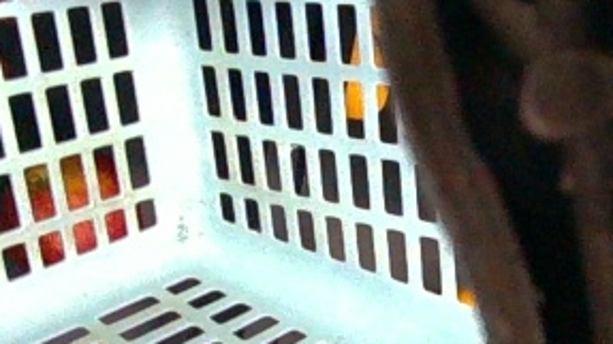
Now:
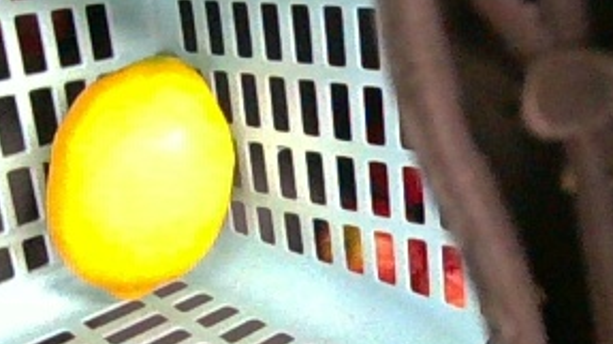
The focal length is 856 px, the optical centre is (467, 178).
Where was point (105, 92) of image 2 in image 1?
moved
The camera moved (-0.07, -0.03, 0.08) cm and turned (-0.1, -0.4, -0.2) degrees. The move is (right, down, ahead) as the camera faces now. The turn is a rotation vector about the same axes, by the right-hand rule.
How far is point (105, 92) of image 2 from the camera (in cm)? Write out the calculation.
Same point in image 1: it moved, so can't triangulate
Estimated depth ≈ 29.3 cm
